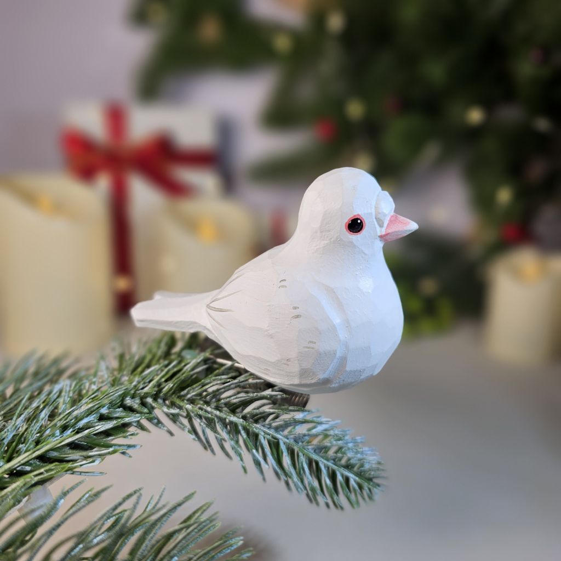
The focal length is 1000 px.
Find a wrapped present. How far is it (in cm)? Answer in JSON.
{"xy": [139, 174], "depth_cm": 94.5}
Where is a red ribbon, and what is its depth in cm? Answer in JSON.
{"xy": [119, 170], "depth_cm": 94.0}
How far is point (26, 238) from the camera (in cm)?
79.0
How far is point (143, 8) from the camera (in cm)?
96.0
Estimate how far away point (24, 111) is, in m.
1.018
